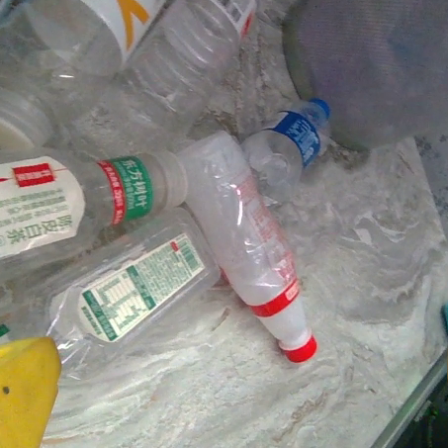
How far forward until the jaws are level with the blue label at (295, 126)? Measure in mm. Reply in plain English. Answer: 275 millimetres more.
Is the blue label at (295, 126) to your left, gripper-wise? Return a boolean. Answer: false
